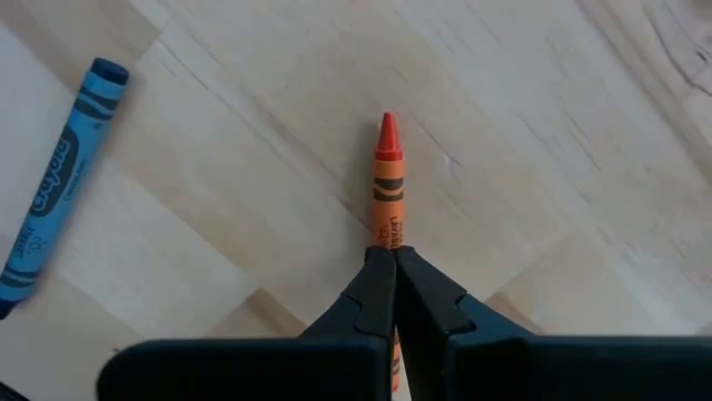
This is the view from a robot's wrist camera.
Measured against the claw, the blue crayon at [56, 189] lies left.
From the viewpoint of this photo, the blue crayon at [56, 189] is 0.099 meters away.
In the left-right direction, the orange-red crayon at [386, 189] is displaced from the claw by 0.004 meters to the left.
The z-distance from the camera to the orange-red crayon at [386, 189] is 0.101 meters.
